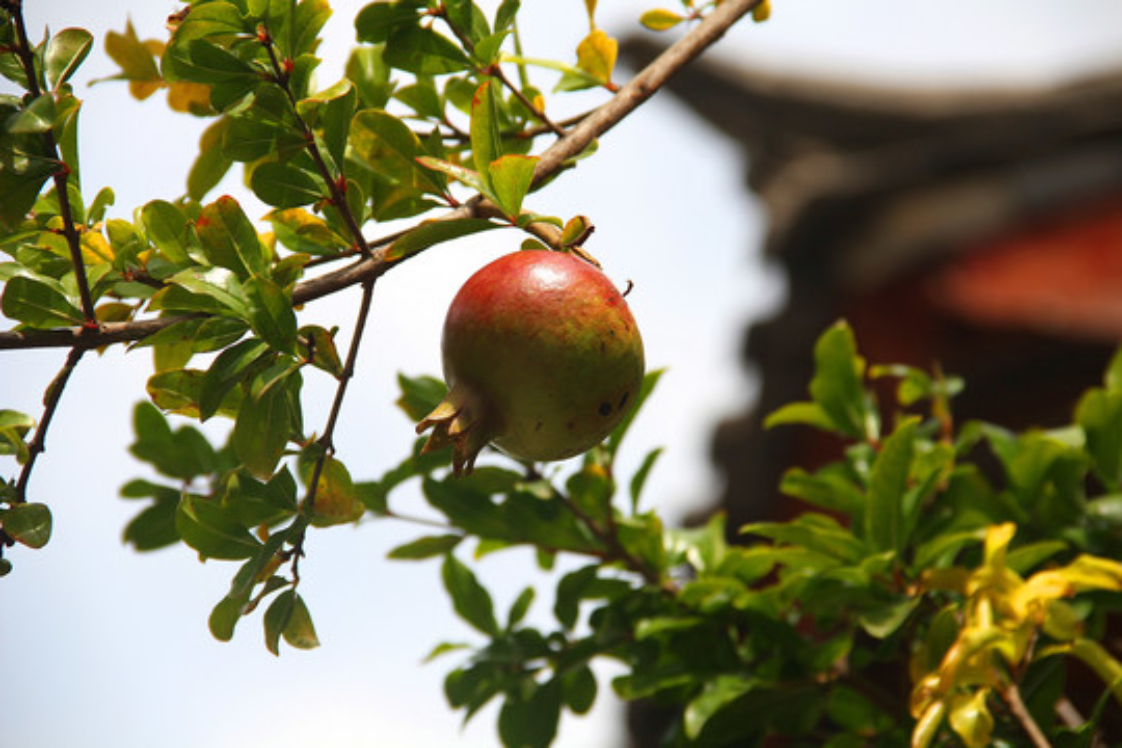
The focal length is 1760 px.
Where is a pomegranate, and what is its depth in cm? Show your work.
Pixel: (535, 360)
Edge pixels: (453, 470), (605, 277)
Apparent span = sqrt((605 - 453)^2 + (470 - 277)^2) = 246 px
True span: about 8.6 cm
Distance = focal length * true span / apparent span = 1760 * 8.6 / 246 = 61.5 cm
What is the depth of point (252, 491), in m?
0.672
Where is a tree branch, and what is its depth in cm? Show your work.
Pixel: (46, 420)
Edge pixels: (17, 499), (75, 348)
Apparent span = sqrt((75 - 17)^2 + (499 - 348)^2) = 162 px
True span: about 5.8 cm
Distance = focal length * true span / apparent span = 1760 * 5.8 / 162 = 63.0 cm
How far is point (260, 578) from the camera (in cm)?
64.9
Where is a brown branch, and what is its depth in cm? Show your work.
Pixel: (314, 146)
Edge pixels: (258, 28), (366, 254)
Apparent span = sqrt((366 - 258)^2 + (254 - 28)^2) = 250 px
True span: about 9.3 cm
Distance = focal length * true span / apparent span = 1760 * 9.3 / 250 = 65.5 cm
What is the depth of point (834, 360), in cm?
92.1
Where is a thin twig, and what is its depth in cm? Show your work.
Pixel: (333, 418)
Edge pixels: (294, 578), (372, 279)
Apparent span = sqrt((372 - 294)^2 + (578 - 279)^2) = 309 px
True span: about 11.4 cm
Distance = focal length * true span / apparent span = 1760 * 11.4 / 309 = 64.9 cm
